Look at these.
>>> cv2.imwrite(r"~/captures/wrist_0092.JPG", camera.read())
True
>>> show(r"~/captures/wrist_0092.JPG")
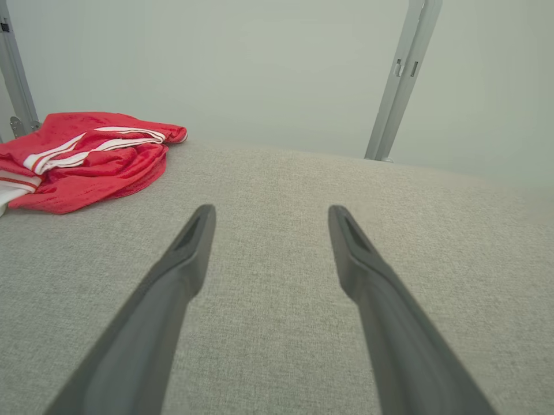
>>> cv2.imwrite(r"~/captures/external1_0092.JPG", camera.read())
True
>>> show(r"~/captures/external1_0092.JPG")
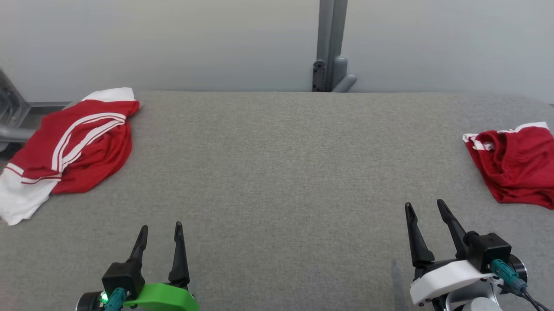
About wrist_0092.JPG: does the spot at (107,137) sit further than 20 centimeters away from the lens yes
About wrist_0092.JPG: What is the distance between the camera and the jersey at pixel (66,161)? 31.3 centimeters
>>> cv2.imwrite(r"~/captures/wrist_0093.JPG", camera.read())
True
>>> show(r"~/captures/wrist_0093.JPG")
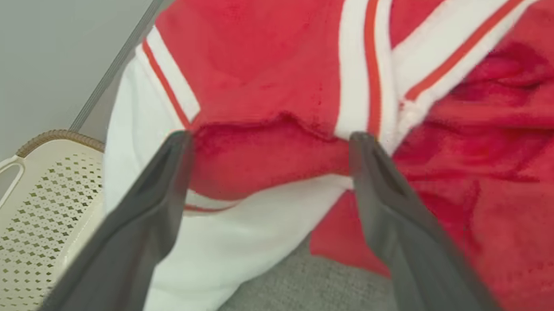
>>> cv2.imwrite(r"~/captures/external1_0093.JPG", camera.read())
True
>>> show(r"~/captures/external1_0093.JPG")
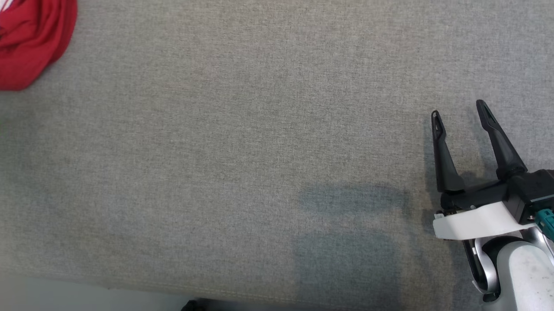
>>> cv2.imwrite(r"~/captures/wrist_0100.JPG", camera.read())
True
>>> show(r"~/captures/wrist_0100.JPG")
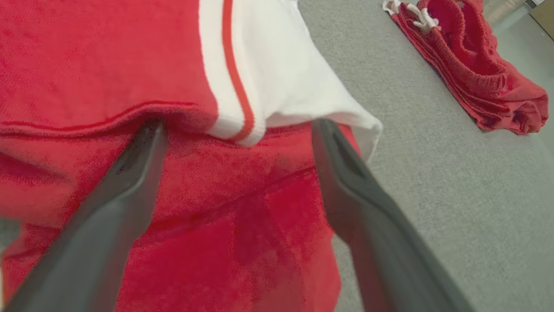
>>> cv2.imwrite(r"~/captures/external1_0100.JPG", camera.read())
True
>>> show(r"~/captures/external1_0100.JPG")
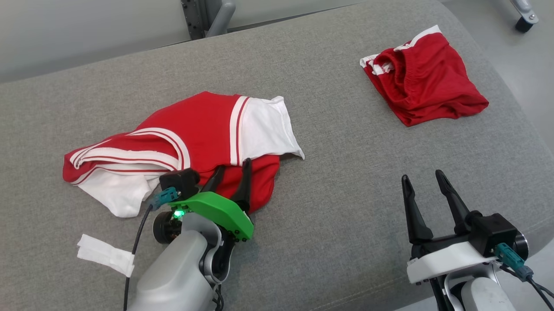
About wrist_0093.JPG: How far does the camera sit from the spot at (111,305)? 6.3 centimeters
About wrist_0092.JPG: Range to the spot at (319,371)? 18.7 centimeters
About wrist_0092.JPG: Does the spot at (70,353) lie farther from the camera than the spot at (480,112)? no
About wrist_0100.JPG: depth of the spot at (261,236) 11.9 centimeters
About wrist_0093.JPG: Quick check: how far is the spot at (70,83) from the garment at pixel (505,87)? 56.9 centimeters
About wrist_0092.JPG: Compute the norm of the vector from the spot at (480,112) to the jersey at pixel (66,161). 91.6 centimeters
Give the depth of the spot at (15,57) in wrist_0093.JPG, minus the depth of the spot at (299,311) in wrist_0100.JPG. 34.8 centimeters
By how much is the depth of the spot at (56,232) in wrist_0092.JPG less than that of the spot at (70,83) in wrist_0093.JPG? 29.1 centimeters
